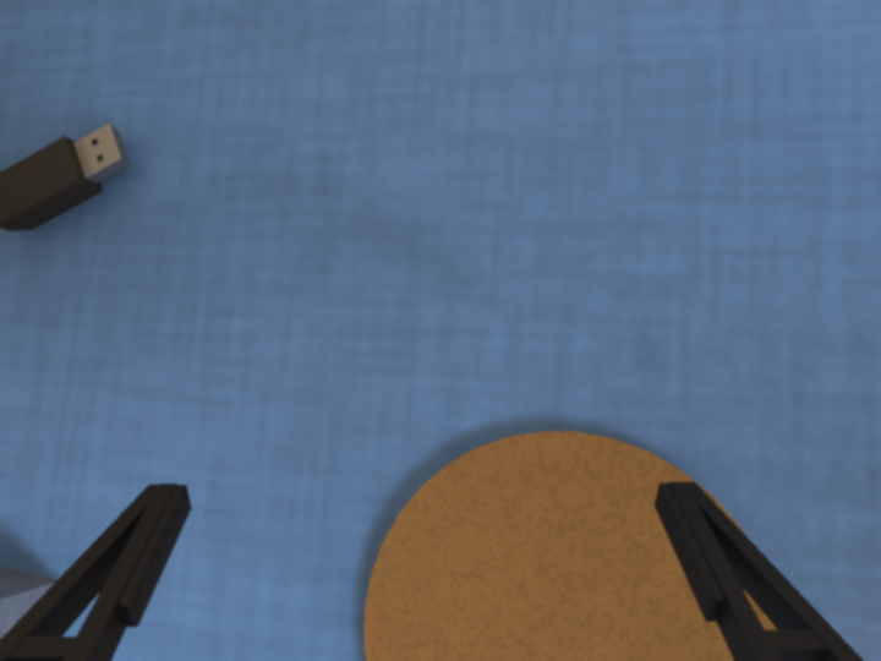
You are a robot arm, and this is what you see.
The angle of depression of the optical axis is 76 deg.
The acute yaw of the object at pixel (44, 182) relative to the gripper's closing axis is 24 deg.
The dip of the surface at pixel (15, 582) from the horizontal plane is 90 deg.
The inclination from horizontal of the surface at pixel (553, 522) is 0 deg.
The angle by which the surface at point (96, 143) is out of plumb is 90 deg.
